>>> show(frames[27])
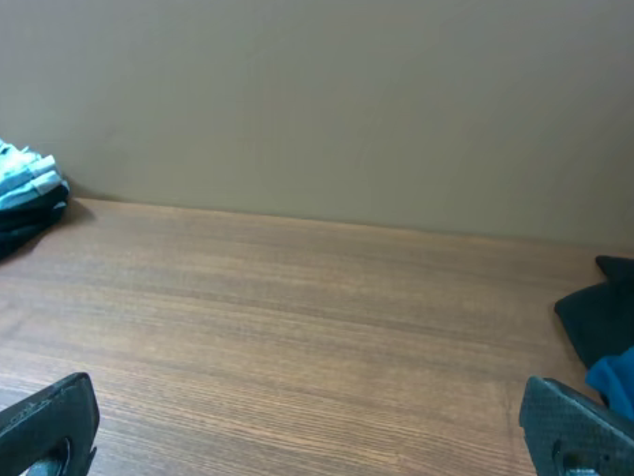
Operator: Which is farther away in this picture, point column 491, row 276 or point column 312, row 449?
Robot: Point column 491, row 276 is further.
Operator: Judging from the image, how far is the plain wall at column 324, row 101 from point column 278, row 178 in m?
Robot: Straight line: 0.13 metres.
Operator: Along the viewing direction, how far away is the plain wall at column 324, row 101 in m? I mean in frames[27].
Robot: Maybe 0.57 metres.
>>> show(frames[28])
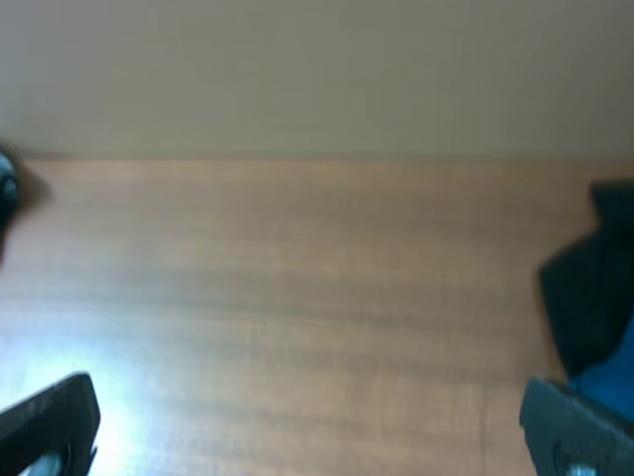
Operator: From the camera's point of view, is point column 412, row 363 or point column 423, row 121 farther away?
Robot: Point column 423, row 121 is farther.
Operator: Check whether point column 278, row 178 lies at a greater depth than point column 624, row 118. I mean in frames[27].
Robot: Yes
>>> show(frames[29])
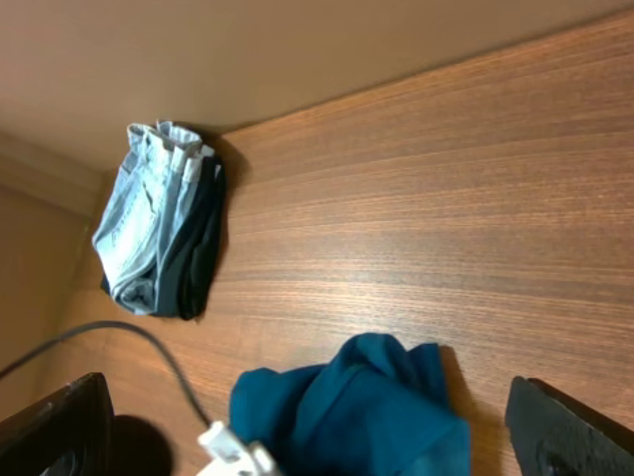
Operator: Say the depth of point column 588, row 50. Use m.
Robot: It's 0.36 metres away.
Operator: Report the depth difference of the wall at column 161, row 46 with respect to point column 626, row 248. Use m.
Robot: The wall at column 161, row 46 is farther by 0.20 metres.
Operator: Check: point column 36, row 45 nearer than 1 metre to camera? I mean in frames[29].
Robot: Yes
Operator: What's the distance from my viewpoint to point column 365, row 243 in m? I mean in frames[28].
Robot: Its depth is about 0.49 metres.
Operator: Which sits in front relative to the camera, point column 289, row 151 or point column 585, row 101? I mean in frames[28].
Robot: Point column 585, row 101, it seems.
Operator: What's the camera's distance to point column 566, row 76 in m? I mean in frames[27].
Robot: Close to 0.50 metres.
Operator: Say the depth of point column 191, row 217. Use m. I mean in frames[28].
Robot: It's roughly 0.54 metres from the lens.
